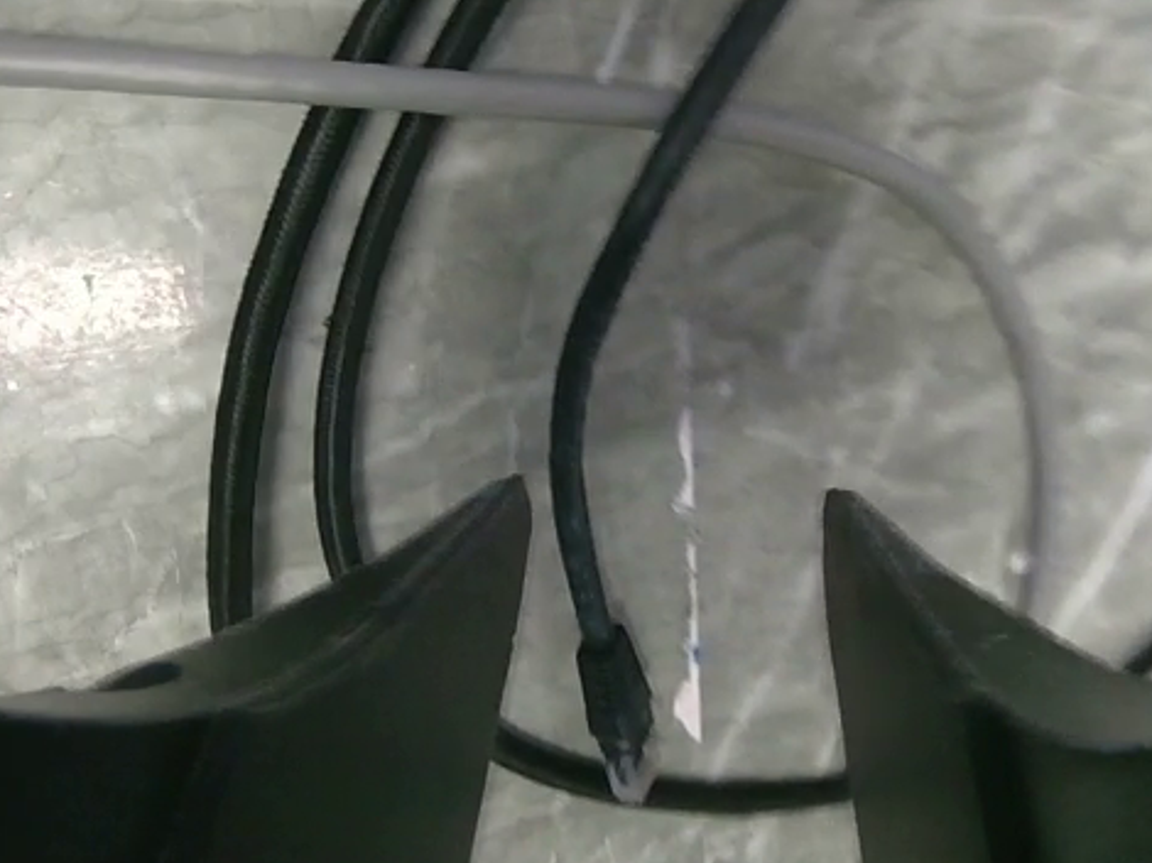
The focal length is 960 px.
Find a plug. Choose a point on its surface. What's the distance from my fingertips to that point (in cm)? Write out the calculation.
Where the fingertips would meet: at (671, 505), depth ≈ 14.9 cm
Plug: at (618, 697), depth ≈ 19.6 cm
Ahead = object depth − fingertip depth = 19.6 − 14.9 = 4.7 cm
Right of the fingertips ≈ -1.3 cm
Down from the fingertips ≈ 4.5 cm
Distance = √(ahead² + right² + down²) = √(4.7² + (-1.3)² + 4.5²) = 6.6 cm
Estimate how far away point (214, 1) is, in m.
0.133
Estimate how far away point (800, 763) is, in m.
0.238
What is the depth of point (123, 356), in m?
0.149
